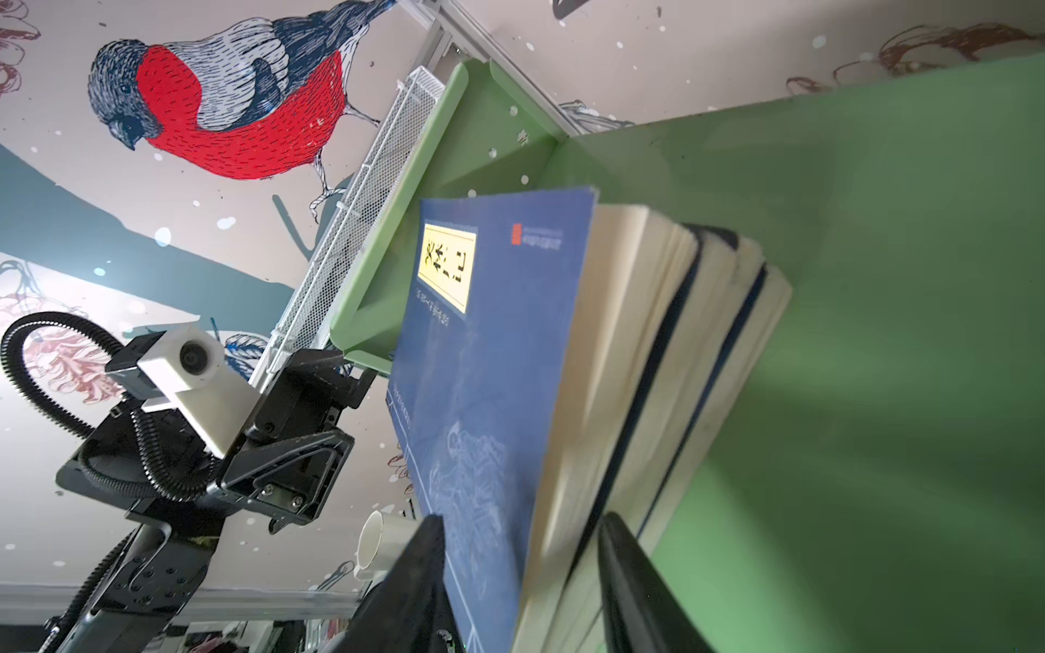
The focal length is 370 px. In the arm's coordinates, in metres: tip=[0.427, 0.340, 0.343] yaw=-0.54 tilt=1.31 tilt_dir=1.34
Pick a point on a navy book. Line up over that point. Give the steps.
Navy book: at (480, 352)
Going straight down, the gripper lands at: (516, 530)
Gap right in the picture: about -0.006 m
Gap up in the picture: about 0.051 m
Picture right, in the arm's axes = (cos(yaw), sin(yaw)) = (cos(-0.54), sin(-0.54)) = (0.858, -0.514)
Picture up, in the arm's axes = (-sin(yaw), cos(yaw)) = (0.514, 0.858)
Move = gap right * picture right + gap up * picture up = -0.006 * (0.858, -0.514) + 0.051 * (0.514, 0.858) = (0.021, 0.047) m
Goal = tip + move = (0.427, 0.340) + (0.021, 0.047) = (0.448, 0.387) m
Distance to move = sqrt(0.021^2 + 0.047^2) = 0.051 m
Already lined up (within 0.02 m)? 0.051 >= 0.02, so no
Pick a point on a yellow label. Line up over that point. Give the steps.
Yellow label: at (448, 250)
Going straight down, the gripper lands at: (516, 530)
Gap right in the picture: about -0.025 m
Gap up in the picture: about 0.111 m
Picture right, in the arm's axes = (cos(yaw), sin(yaw)) = (cos(-0.54), sin(-0.54)) = (0.858, -0.514)
Picture up, in the arm's axes = (-sin(yaw), cos(yaw)) = (0.514, 0.858)
Move = gap right * picture right + gap up * picture up = -0.025 * (0.858, -0.514) + 0.111 * (0.514, 0.858) = (0.036, 0.108) m
Goal = tip + move = (0.427, 0.340) + (0.036, 0.108) = (0.463, 0.448) m
Distance to move = sqrt(0.036^2 + 0.108^2) = 0.114 m
Already lined up (within 0.02 m)? 0.114 >= 0.02, so no
